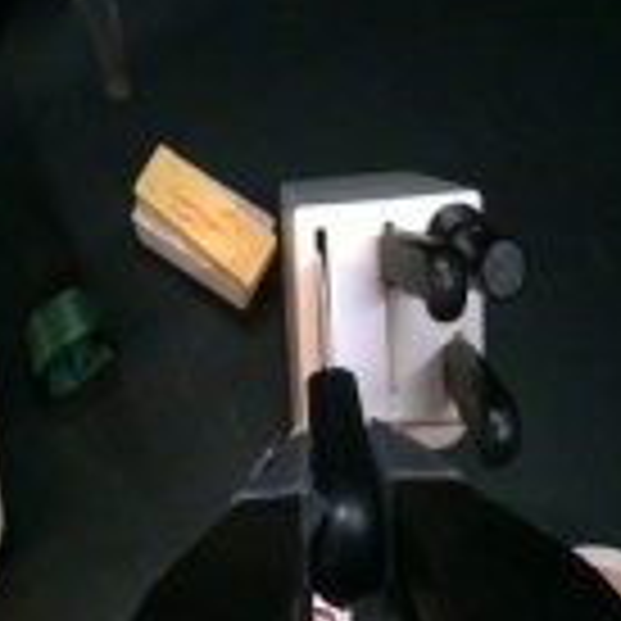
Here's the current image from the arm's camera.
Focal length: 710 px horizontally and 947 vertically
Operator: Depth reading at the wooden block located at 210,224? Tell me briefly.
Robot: Its depth is about 37.2 cm.
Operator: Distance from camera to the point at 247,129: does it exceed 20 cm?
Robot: yes
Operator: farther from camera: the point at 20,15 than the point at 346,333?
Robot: yes
